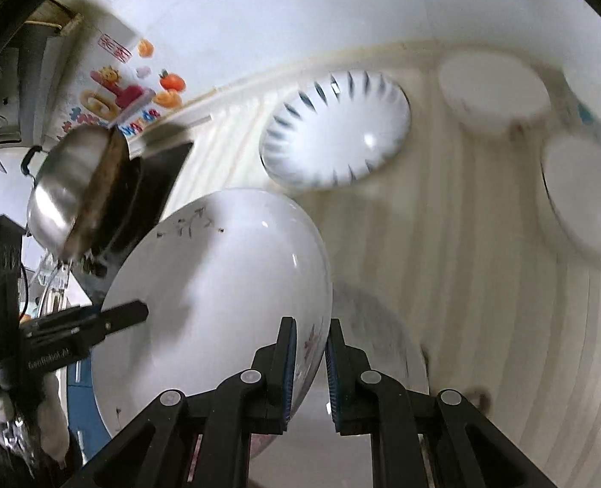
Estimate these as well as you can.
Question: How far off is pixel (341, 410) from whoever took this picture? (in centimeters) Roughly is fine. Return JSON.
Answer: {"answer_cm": 6}

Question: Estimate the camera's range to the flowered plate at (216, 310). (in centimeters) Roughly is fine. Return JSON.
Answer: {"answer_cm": 19}

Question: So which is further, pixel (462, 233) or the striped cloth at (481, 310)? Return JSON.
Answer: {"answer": "pixel (462, 233)"}

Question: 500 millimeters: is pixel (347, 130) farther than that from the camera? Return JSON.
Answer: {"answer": false}

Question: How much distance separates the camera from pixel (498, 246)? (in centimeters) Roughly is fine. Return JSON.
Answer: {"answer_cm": 18}

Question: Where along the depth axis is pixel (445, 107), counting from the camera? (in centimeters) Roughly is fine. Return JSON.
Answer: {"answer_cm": 25}

